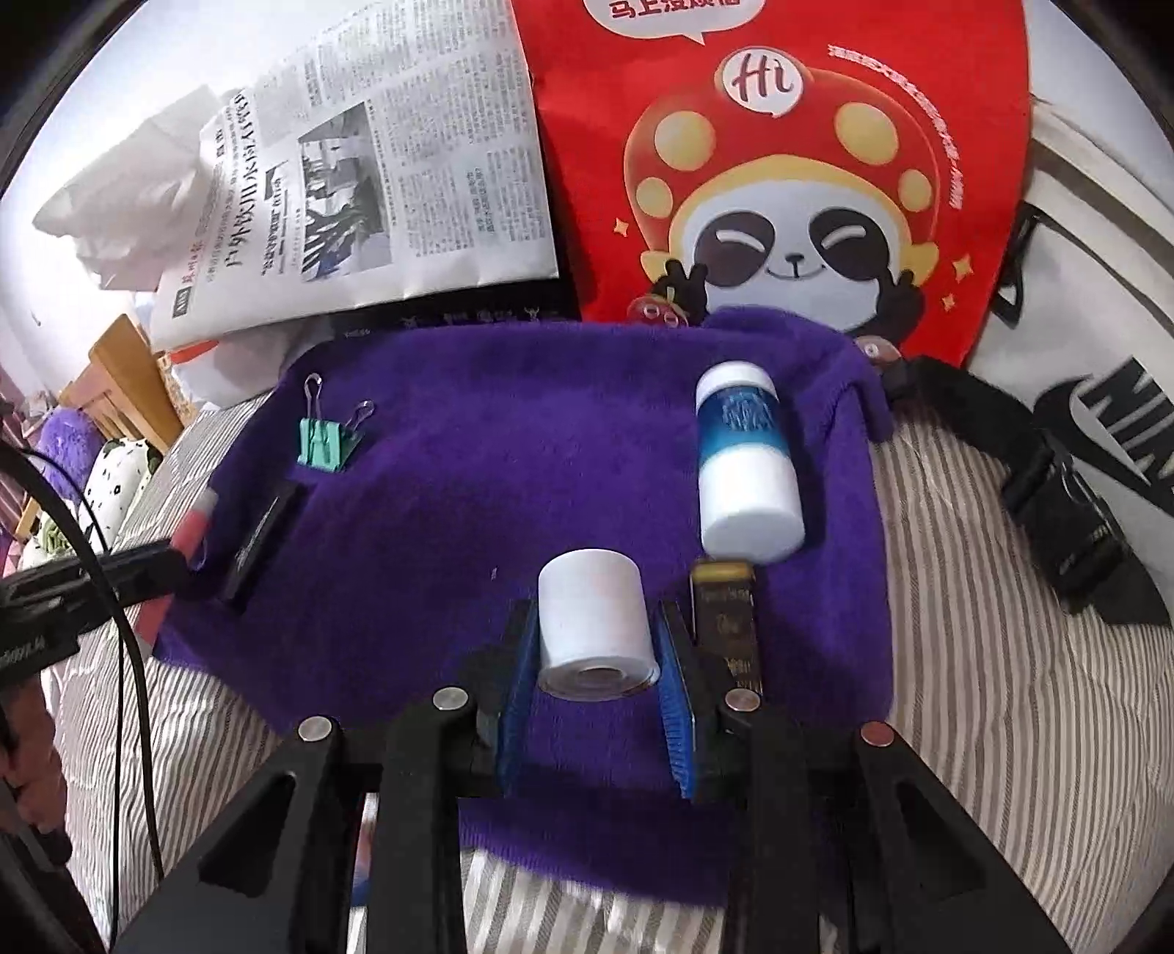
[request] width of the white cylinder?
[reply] Just about 1.0 in.
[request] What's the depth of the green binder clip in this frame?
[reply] 8.7 in or so.
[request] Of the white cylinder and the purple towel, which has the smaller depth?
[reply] The white cylinder is nearer the lens.
